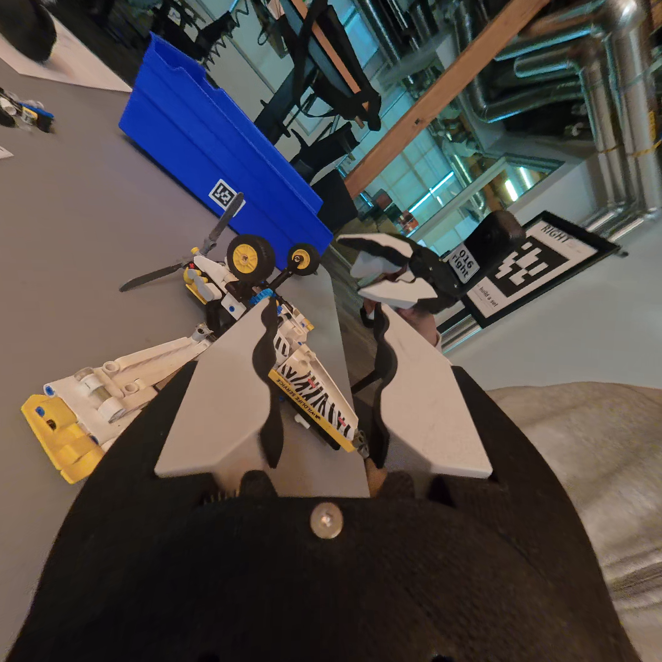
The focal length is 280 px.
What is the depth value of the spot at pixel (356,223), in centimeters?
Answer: It's about 494.1 cm away.
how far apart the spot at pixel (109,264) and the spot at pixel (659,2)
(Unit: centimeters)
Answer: About 384.3 cm apart.
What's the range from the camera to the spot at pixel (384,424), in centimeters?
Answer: Depth: 7.3 cm.
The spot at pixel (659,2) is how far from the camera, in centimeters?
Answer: The depth is 198.7 cm.
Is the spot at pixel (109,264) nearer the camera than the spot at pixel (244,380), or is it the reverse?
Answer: The spot at pixel (244,380), I think.
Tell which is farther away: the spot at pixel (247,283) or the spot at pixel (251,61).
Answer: The spot at pixel (251,61) is deeper.
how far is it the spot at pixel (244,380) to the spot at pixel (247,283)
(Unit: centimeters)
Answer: roughly 13.5 cm
